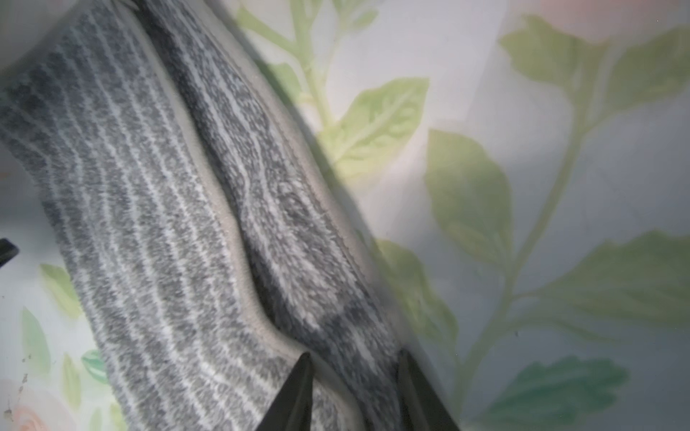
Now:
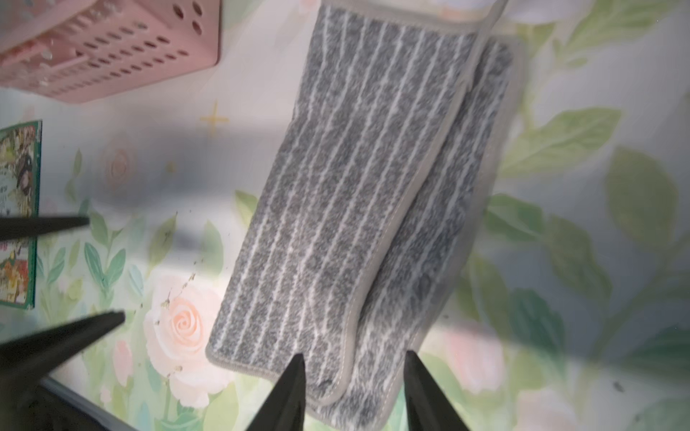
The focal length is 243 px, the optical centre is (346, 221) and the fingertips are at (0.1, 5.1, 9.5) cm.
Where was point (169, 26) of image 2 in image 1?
out of view
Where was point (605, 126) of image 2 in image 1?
[413, 104]
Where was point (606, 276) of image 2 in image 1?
[449, 311]
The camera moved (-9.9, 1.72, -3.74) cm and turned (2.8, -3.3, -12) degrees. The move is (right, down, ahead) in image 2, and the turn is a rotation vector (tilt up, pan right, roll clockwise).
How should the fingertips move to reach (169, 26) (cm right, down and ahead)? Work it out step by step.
Same point in image 1: out of view, so can't triangulate
Depth by eye ≈ 17.0 cm
Right of the camera ≈ -12.5 cm
Down from the camera ≈ -12.8 cm
Offset = (right, down, depth) - fingertips = (-12.5, -12.8, 17.0) - (0.1, 5.1, 9.5) = (-12.6, -17.9, 7.5) cm
Between the fingers? no
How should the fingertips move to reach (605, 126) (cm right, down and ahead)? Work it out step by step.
Same point in image 1: (413, 104)
Lens distortion: small
Corrected for the turn = (413, 104) rotated by (-2.8, 3.3, 12) degrees = (448, 134)
Disparity in x = 448 - 605 = -157 px
Pixels from centre = 448 - 346 = 102 px
Depth = (focal length · move right - pixels from centre · move ahead) / disparity = (243 · (-9.9) - 102 · (-3.74)) / (-157) = (-2405.7 - (-381.48)) / (-157) = -2024.22 / (-157) = 12.9 cm
Right of the camera ≈ 13.9 cm
Down from the camera ≈ -4.7 cm
Offset = (right, down, depth) - fingertips = (13.9, -4.7, 12.9) - (0.1, 5.1, 9.5) = (13.8, -9.8, 3.4) cm
Between the fingers? no
